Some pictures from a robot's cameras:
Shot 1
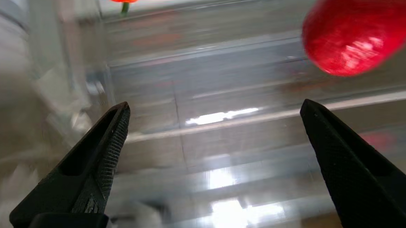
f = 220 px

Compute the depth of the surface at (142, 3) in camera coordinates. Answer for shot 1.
From the lens, the surface at (142, 3) is about 0.296 m away.
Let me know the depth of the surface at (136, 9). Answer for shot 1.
The depth of the surface at (136, 9) is 0.297 m.
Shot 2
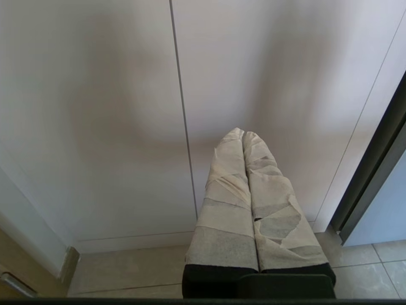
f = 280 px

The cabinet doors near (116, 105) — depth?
The cabinet doors near (116, 105) sit 0.635 m from the camera.
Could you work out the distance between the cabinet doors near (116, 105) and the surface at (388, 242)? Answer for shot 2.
The real-world distance between the cabinet doors near (116, 105) and the surface at (388, 242) is approximately 1.150 m.
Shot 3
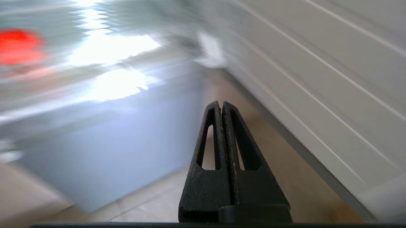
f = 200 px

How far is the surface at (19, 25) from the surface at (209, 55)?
The actual distance between the surface at (19, 25) and the surface at (209, 55) is close to 0.397 m.
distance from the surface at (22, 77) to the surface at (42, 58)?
The segment joining the surface at (22, 77) and the surface at (42, 58) has a length of 0.063 m.
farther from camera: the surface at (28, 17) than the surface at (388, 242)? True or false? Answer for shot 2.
False.
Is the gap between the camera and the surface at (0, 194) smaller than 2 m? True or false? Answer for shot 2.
True.
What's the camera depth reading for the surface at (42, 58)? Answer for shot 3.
The surface at (42, 58) is at a depth of 0.468 m.
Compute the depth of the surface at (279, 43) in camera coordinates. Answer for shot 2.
The camera is separated from the surface at (279, 43) by 0.558 m.
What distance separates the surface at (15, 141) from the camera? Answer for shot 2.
The depth at the surface at (15, 141) is 0.679 m.
